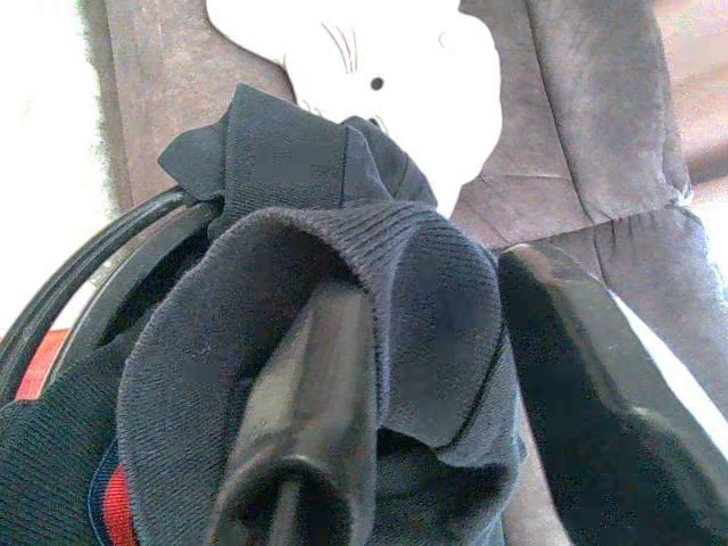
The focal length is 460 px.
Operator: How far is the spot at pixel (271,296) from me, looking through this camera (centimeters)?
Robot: ~9.8 cm.
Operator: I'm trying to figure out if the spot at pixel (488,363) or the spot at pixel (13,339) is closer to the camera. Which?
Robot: The spot at pixel (488,363).
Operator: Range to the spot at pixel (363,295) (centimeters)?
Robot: ~7.4 cm.
